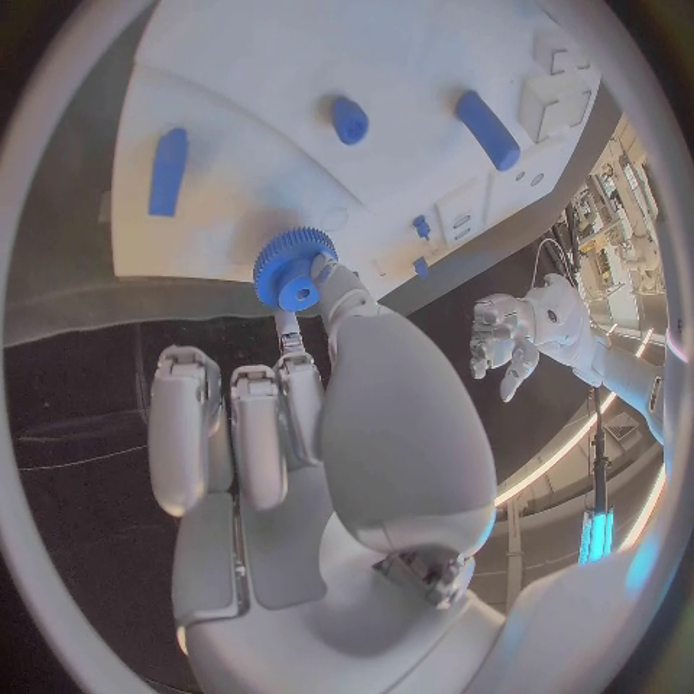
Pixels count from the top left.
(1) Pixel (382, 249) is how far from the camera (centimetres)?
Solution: 21.1 centimetres.
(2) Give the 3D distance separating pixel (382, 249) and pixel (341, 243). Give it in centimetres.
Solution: Roughly 6.1 centimetres.
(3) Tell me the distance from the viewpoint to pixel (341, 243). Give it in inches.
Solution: 6.8 inches.
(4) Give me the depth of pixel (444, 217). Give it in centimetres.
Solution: About 17.4 centimetres from the camera.
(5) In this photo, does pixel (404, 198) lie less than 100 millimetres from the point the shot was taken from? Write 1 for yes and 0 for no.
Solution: 0
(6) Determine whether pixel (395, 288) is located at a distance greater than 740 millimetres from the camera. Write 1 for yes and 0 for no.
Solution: 0
